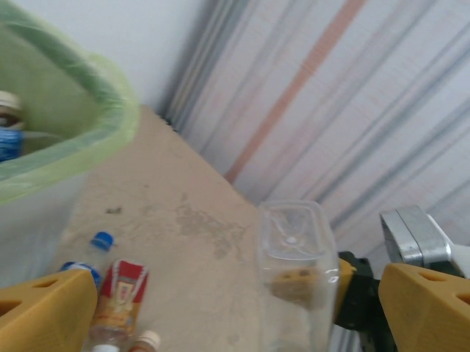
Which direction, left or right, would a camera pan that heads away from the red-labelled bottle at pixel (x=125, y=294)?
Answer:
Right.
Moving the red-labelled bottle at pixel (x=125, y=294) which way, left or right, would make it more off-centre in the picture?
Answer:
Left.
